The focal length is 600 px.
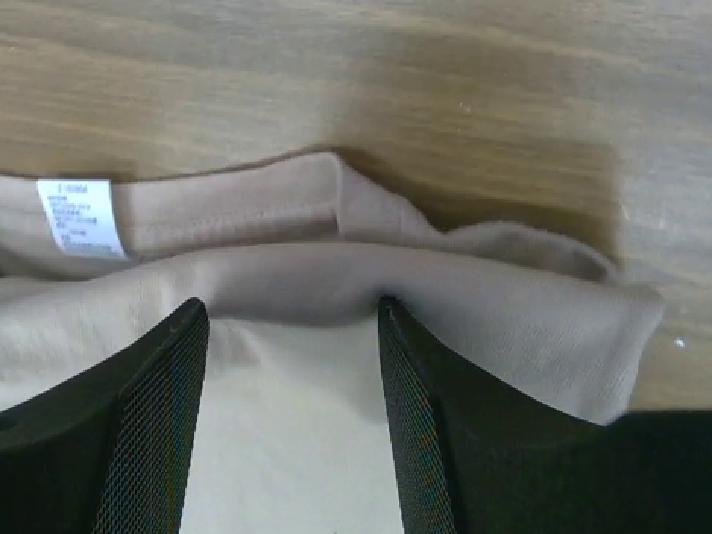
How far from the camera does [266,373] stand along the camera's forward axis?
7.34 inches

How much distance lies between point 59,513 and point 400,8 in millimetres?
126

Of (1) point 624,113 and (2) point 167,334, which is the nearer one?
(2) point 167,334

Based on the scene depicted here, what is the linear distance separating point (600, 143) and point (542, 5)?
0.036 meters

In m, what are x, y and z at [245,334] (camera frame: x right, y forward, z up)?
(-0.033, 0.177, -0.020)

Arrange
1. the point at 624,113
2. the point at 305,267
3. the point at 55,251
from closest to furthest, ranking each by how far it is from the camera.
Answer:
the point at 624,113 < the point at 305,267 < the point at 55,251

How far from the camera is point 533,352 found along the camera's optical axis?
14.8cm

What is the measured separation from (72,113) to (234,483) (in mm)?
139

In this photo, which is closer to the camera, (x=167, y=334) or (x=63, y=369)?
(x=167, y=334)

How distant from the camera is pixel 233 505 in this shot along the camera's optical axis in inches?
8.73

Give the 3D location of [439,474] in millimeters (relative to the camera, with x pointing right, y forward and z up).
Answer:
(11, 80, -27)

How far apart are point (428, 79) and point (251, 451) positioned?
0.136 meters

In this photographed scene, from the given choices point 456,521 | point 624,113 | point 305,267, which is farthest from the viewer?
point 305,267

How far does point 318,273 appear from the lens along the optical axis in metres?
0.163

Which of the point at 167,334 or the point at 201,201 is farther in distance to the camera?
the point at 201,201

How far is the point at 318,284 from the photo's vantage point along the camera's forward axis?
0.537ft

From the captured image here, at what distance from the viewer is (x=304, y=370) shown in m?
0.182

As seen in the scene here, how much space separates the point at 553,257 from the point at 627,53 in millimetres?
53

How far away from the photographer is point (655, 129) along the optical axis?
14.3cm

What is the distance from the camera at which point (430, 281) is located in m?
0.151

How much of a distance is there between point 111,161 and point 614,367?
15.5 centimetres

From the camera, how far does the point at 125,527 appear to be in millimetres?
86

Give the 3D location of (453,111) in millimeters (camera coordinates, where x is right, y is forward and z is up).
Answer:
(25, 152, 40)
